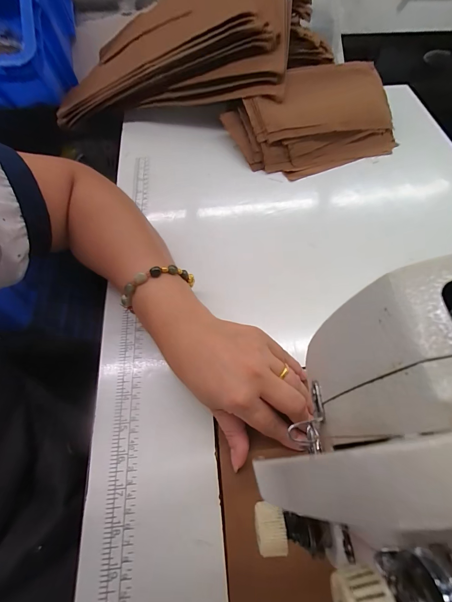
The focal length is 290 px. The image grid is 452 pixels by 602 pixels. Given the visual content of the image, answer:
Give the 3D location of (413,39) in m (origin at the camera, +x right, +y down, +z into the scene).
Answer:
(0.467, -0.650, 0.719)

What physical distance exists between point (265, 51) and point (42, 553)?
0.688 metres

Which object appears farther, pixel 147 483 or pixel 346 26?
pixel 346 26

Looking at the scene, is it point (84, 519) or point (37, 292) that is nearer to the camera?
point (84, 519)

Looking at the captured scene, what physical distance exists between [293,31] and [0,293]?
2.597 ft

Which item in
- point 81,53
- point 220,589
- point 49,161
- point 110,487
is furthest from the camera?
point 81,53

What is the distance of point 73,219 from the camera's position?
298 millimetres

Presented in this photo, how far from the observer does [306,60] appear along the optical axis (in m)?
0.471

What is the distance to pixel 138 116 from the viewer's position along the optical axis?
47.2cm

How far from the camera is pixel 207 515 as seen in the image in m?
0.235

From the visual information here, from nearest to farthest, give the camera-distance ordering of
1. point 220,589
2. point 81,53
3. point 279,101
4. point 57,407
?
point 220,589 < point 57,407 < point 279,101 < point 81,53

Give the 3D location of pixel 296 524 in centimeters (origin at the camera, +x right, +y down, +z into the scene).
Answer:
(3.2, 10.2, 13.2)

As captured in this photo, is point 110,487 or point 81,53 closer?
point 110,487

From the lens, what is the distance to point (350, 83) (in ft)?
1.446

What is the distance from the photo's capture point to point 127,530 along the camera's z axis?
0.230 m

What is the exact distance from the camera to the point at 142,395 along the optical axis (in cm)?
27.9

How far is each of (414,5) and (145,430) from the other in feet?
3.707

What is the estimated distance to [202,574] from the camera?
21.7 centimetres

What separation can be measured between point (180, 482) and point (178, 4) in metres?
0.819

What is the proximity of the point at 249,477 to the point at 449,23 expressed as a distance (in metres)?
1.182

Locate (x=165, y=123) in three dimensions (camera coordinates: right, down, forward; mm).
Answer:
(-100, -295, 480)

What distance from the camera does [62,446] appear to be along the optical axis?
1.146 feet

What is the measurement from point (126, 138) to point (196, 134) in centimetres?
11.8
